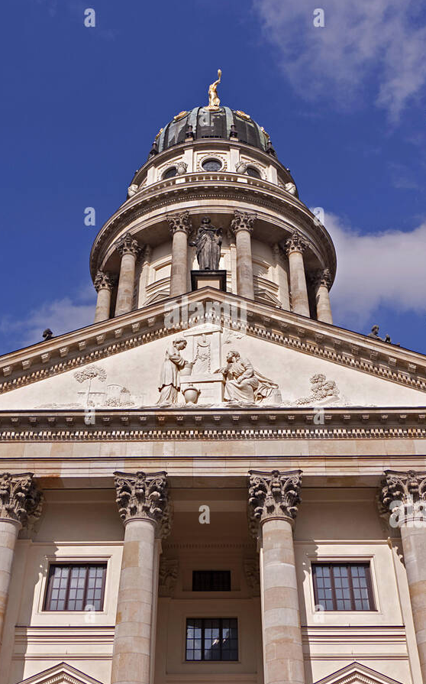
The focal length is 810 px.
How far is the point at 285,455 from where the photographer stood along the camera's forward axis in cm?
2470

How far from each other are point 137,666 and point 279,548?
5043mm

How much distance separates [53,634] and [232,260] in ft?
83.1

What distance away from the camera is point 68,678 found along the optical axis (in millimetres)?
22253

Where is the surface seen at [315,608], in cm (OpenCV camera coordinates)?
(300, 779, 2351)

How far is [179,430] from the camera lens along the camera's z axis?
2508cm

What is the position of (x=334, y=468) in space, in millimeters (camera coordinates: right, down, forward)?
(3693, 3842, 24458)

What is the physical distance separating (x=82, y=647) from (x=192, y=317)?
37.1 feet

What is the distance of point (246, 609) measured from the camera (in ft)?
85.6

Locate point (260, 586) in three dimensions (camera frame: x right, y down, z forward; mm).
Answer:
(1443, 7389, 24329)

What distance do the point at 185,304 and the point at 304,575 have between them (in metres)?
9.96

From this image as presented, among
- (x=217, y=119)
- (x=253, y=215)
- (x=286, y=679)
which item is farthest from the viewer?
(x=217, y=119)

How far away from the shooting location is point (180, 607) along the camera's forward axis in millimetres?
26305

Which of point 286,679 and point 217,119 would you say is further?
point 217,119

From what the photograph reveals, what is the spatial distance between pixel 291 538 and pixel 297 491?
1.43 metres

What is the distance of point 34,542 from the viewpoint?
24825 mm

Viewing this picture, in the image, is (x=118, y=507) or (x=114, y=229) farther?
(x=114, y=229)

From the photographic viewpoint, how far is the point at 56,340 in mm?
26908

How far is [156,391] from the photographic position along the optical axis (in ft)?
86.0

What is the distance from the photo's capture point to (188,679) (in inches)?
973

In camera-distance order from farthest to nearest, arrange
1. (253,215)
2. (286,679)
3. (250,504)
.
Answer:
(253,215) > (250,504) > (286,679)

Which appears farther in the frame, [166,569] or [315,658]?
[166,569]

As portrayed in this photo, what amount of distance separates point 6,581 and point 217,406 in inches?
318
